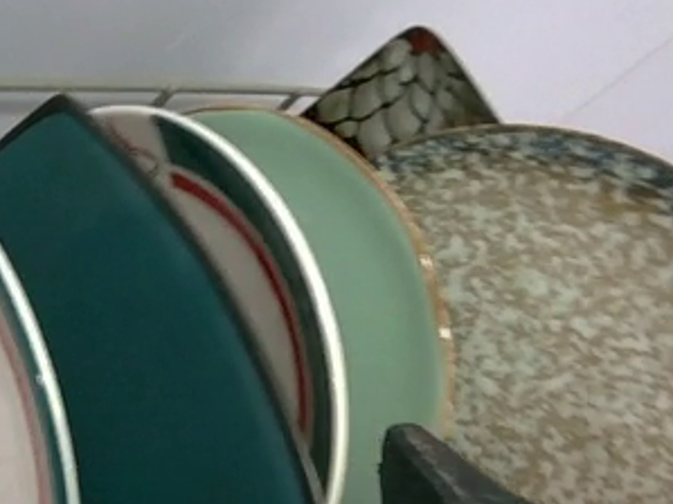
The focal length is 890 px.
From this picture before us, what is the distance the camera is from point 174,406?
240 millimetres

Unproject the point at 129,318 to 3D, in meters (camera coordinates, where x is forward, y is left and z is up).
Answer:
(0.249, 0.060, -0.019)

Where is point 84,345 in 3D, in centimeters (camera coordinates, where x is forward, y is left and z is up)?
(25.6, 7.5, -2.8)

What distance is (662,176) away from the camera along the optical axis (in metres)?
0.327

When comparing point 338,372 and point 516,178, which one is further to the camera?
point 516,178

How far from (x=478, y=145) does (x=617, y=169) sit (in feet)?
0.172

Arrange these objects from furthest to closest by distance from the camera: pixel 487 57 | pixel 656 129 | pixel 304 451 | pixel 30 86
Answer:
pixel 656 129
pixel 487 57
pixel 30 86
pixel 304 451

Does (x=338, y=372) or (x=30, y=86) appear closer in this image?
(x=338, y=372)

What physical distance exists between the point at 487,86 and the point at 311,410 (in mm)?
411

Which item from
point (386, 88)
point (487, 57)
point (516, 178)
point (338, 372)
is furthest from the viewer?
point (487, 57)

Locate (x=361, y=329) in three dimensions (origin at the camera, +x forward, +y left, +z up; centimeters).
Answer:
(32.5, -0.8, -2.9)

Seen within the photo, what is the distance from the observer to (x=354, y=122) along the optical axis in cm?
43.9

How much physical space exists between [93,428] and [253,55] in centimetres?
22.5

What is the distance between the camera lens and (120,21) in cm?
34.2

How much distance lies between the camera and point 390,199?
0.318 m

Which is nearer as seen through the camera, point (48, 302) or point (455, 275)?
point (48, 302)

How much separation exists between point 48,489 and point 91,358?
7.5 centimetres

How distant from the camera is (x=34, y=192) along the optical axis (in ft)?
0.880

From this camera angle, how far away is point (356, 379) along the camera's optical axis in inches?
12.74

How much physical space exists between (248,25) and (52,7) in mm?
108

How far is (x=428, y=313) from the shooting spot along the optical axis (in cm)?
31.2

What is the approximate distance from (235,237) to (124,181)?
0.044 m

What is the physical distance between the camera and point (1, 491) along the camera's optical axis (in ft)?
0.644
